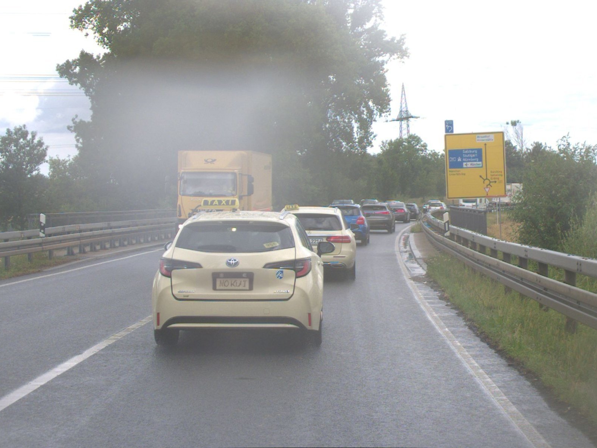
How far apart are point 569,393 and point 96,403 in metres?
3.63

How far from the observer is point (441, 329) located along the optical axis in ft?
51.2

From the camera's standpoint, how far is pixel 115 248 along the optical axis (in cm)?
3890

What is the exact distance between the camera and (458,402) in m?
9.77

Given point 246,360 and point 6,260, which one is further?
point 6,260

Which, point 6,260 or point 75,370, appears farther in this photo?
point 6,260

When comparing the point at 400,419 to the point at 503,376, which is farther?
the point at 503,376

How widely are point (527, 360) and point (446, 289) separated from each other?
35.2 ft

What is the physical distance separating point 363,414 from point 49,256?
24750 millimetres

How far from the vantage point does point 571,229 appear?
27523mm

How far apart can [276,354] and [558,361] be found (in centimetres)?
285

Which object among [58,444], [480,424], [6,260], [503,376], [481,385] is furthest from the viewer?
[6,260]

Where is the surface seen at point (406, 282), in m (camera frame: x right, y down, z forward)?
(2.12, 1.14, 25.03)

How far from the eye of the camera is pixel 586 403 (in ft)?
29.8

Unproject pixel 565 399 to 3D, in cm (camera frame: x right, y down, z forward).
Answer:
(203, 133, 970)

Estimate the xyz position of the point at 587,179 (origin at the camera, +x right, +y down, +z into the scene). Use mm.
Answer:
(6292, -952, 27718)

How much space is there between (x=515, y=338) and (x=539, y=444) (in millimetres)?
5356

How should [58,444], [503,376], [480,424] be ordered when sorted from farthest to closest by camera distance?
1. [503,376]
2. [480,424]
3. [58,444]

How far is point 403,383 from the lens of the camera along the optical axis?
1101cm

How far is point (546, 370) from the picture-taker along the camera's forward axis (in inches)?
435

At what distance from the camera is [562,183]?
2715cm

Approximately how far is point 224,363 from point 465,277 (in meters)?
12.3

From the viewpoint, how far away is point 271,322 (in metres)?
12.4
